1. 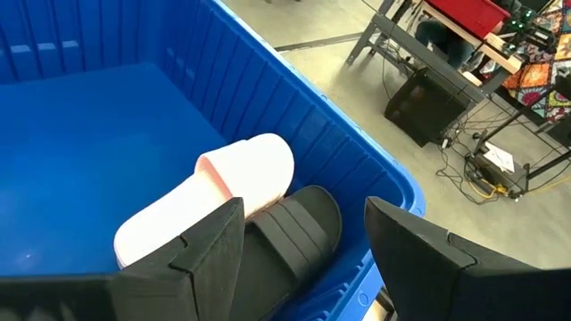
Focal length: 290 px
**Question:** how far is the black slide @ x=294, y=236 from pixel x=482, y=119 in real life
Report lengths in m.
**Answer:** approximately 4.00 metres

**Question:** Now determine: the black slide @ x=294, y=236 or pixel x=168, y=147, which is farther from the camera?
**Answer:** pixel x=168, y=147

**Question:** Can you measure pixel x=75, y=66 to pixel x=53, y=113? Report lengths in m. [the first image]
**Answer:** approximately 0.10 metres

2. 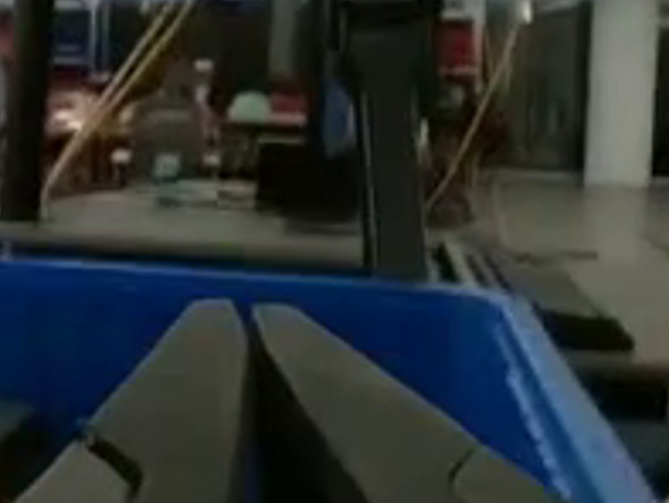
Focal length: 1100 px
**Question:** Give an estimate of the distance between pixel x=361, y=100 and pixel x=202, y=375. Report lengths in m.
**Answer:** approximately 0.75 metres

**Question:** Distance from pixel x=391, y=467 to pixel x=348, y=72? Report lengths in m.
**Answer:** approximately 0.77 metres

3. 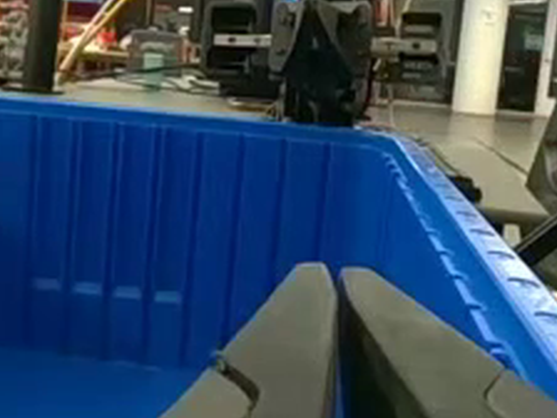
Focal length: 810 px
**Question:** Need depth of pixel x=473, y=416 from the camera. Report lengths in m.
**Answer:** approximately 0.07 metres

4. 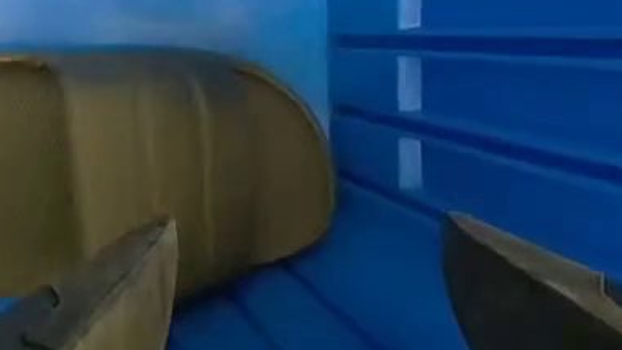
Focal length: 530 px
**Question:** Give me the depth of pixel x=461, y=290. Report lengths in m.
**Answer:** approximately 0.10 metres

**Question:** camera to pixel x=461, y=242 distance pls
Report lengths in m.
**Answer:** approximately 0.10 metres

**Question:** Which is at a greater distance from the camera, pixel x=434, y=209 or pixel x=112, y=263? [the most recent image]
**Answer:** pixel x=434, y=209

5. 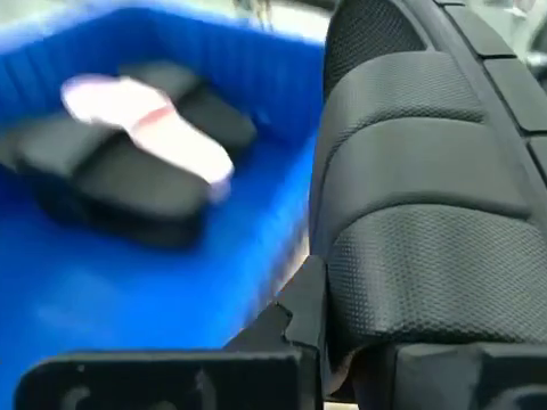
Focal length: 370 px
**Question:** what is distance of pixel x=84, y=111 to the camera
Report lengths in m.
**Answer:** approximately 0.52 metres

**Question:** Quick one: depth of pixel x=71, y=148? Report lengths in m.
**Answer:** approximately 0.45 metres

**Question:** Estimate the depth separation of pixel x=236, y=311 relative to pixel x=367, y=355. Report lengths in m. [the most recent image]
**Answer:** approximately 0.19 metres

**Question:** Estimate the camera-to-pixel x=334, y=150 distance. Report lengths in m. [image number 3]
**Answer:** approximately 0.54 metres

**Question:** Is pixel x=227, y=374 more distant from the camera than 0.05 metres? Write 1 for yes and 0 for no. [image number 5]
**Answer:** 0

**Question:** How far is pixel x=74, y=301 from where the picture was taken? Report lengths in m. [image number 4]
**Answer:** approximately 0.07 metres

